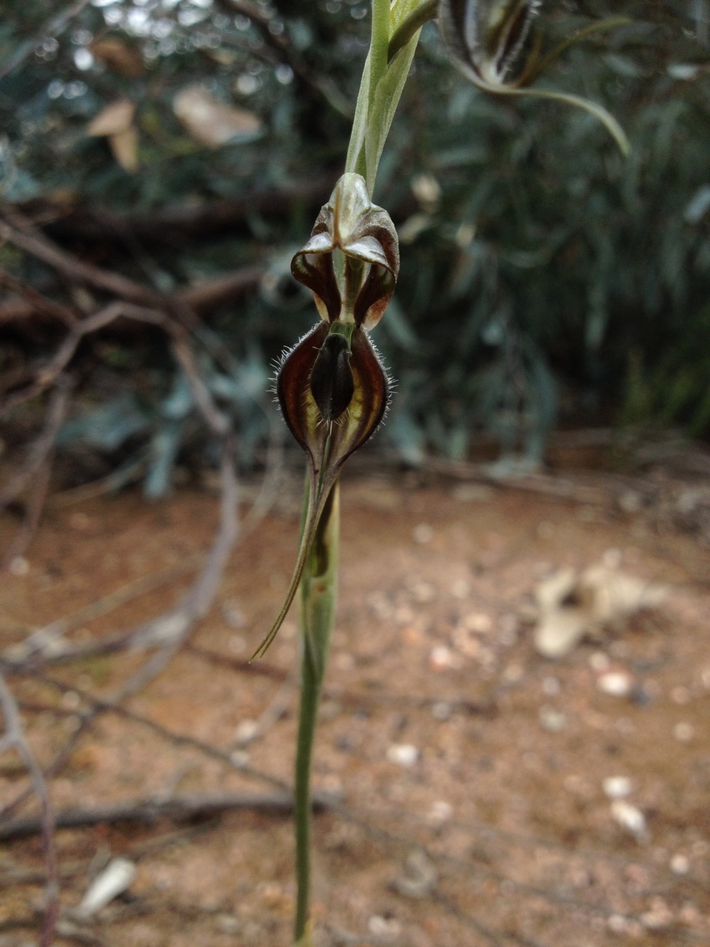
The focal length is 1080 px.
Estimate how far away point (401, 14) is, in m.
0.089
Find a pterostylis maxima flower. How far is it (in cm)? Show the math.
Position in the image: (337, 347)
Edges: (261, 654), (360, 177)
Apparent span = sqrt((360 - 261)^2 + (654 - 177)^2) = 487 px
Physical span: about 4.0 cm
Depth = focal length * physical span / apparent span = 1080 * 4.0 / 487 = 8.9 cm
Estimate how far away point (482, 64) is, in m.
0.087
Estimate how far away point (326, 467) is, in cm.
8.9
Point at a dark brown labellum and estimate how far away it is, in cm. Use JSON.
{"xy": [332, 377], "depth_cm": 8.8}
